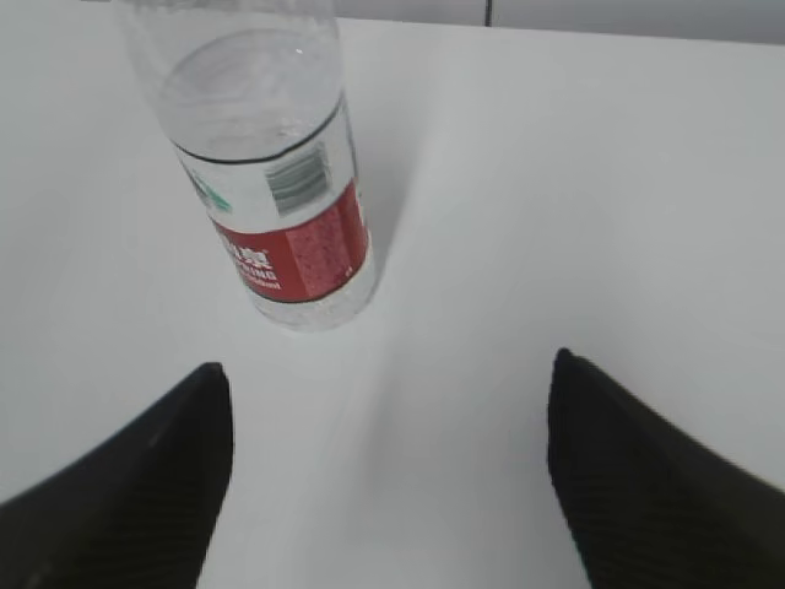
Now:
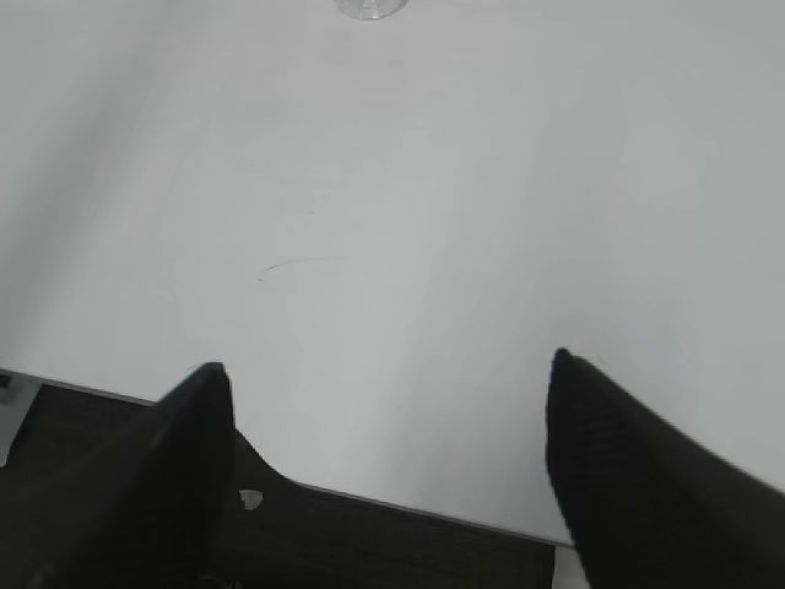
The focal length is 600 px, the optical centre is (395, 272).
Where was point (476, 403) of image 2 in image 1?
out of view
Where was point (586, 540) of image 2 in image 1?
on the gripper
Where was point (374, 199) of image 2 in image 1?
out of view
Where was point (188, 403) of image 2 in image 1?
on the gripper
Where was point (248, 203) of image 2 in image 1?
out of view
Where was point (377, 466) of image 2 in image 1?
out of view
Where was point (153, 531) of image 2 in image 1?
on the gripper
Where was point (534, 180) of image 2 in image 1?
out of view
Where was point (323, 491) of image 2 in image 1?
out of view
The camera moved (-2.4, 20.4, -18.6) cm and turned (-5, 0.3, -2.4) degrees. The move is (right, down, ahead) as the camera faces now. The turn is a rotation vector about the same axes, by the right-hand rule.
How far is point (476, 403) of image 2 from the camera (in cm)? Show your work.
Match in image 1: out of view, so can't triangulate
Depth ≈ 32.8 cm
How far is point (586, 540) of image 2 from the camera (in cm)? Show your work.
Match in image 1: it moves with the camera, so can't triangulate
Depth ≈ 10.1 cm
